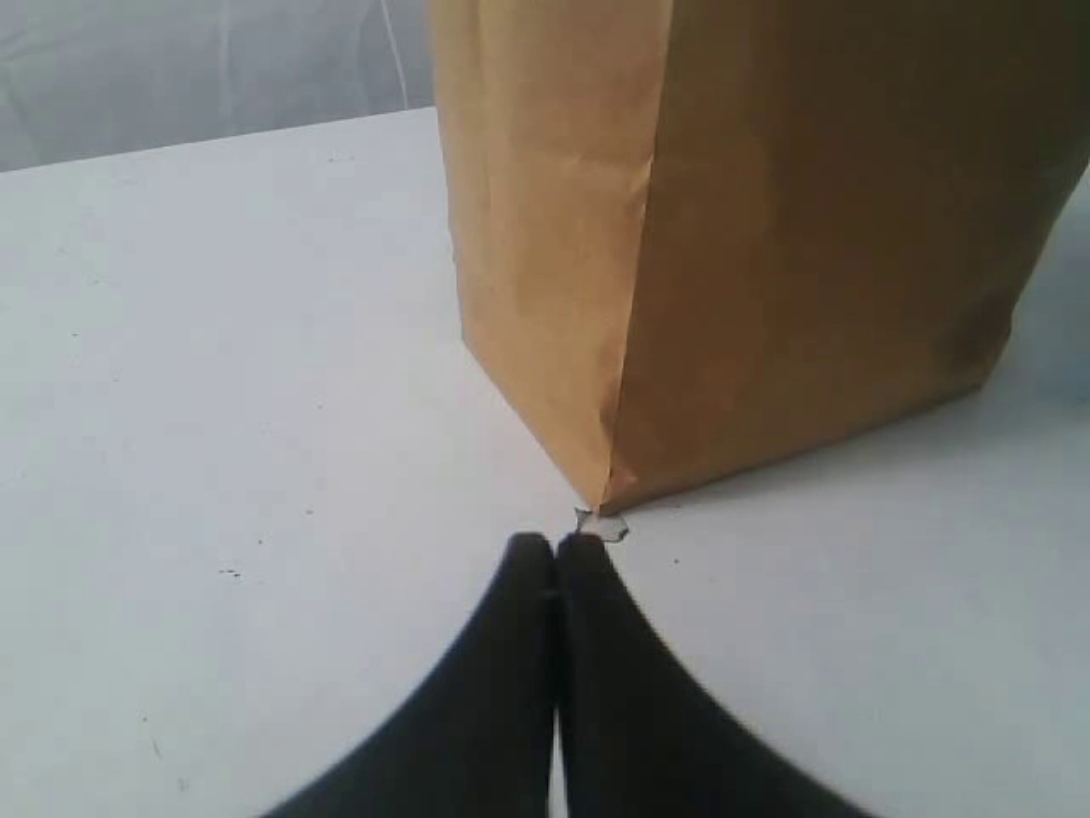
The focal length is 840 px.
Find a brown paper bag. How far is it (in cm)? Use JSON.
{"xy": [751, 225], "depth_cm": 25.7}
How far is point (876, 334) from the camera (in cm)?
30.9
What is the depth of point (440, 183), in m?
0.589
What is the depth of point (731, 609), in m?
0.281
